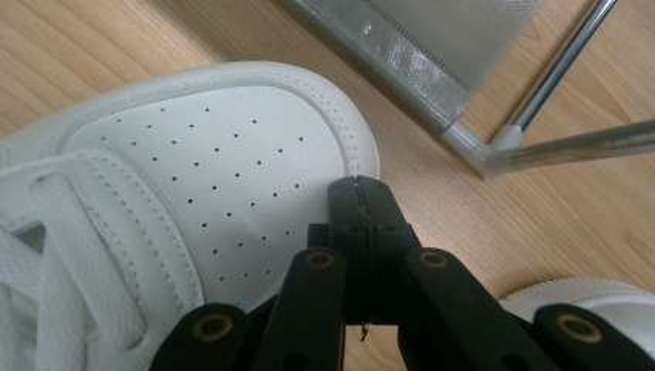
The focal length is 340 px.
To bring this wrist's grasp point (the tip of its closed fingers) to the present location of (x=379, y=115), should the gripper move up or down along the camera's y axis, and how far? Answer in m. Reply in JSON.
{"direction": "up", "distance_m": 0.042}

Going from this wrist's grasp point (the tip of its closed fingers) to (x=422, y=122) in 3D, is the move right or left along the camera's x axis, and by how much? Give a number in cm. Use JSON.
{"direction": "right", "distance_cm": 4.0}

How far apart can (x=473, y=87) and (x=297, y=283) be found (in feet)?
0.500

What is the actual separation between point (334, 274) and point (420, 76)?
0.430 feet

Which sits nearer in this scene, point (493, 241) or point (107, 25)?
point (107, 25)

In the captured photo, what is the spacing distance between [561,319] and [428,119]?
12.3cm

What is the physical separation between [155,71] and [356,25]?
98mm

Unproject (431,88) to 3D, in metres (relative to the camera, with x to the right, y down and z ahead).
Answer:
(0.052, -0.048, 0.167)

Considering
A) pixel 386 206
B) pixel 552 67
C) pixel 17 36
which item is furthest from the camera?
pixel 552 67

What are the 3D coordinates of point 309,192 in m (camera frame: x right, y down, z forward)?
(-0.006, 0.003, 0.115)

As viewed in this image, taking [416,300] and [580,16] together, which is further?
[580,16]

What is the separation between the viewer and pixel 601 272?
183 mm

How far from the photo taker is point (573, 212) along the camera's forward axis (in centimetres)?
18.3

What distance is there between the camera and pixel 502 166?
15.5 centimetres

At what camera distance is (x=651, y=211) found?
19.0 cm

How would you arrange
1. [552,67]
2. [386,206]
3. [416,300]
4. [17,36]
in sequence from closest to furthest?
1. [416,300]
2. [386,206]
3. [17,36]
4. [552,67]

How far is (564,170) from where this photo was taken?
0.183 m

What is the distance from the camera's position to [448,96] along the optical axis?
168 mm

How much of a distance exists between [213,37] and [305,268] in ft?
0.439

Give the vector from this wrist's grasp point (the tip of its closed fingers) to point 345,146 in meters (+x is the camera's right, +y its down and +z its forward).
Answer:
(-0.002, -0.021, 0.011)

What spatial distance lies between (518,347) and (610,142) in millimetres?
91

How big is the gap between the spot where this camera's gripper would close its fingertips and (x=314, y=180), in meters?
0.016

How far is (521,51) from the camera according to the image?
180mm

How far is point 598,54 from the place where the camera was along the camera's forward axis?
18.9cm

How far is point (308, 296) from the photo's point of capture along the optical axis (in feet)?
0.200

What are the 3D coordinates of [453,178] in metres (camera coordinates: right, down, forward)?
(0.065, -0.003, 0.173)

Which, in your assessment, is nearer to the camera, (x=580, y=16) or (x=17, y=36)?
(x=17, y=36)
